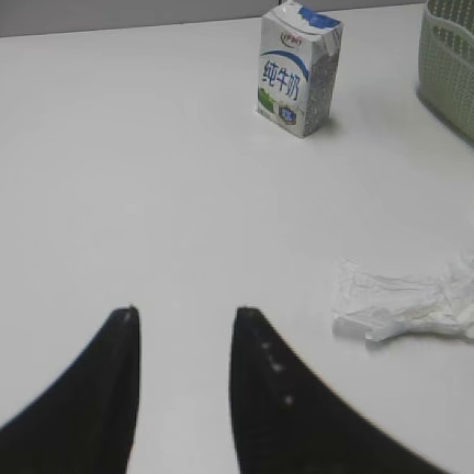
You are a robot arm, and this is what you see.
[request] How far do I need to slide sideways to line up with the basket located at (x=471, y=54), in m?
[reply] 0.245 m right
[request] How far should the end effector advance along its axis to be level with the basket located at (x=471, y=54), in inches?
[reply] about 14.8 in
